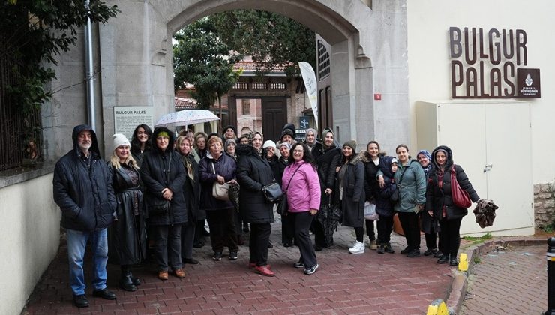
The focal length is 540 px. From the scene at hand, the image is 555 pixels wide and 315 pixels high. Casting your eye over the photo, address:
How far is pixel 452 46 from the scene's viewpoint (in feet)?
35.0

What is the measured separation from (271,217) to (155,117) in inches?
125

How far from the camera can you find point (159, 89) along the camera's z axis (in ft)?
29.9

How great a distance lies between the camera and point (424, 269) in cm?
735

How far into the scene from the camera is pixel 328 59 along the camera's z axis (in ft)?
38.1

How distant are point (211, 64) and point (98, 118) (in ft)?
52.3

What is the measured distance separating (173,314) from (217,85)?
19.5m

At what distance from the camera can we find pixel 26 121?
23.0 ft

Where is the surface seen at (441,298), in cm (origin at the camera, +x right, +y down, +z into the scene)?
(186, 160, 610)

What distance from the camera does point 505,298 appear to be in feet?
22.7

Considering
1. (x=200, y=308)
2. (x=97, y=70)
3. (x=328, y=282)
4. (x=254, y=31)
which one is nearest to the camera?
(x=200, y=308)

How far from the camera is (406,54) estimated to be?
405 inches

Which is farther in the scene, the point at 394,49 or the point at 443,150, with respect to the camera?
the point at 394,49

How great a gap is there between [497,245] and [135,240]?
695 cm

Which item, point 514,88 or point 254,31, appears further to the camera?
point 254,31

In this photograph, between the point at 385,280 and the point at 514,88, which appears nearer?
the point at 385,280

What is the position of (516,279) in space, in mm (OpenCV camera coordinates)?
(3550, 1811, 7965)

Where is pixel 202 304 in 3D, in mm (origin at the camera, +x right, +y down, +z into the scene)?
(-808, 1579, 5742)

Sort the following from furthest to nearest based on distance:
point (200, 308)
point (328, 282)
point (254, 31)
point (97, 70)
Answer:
1. point (254, 31)
2. point (97, 70)
3. point (328, 282)
4. point (200, 308)

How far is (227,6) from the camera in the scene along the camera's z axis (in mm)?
9664

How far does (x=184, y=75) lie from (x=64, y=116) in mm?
15846

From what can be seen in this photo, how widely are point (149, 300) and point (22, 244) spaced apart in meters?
1.43

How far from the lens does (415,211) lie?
795 cm
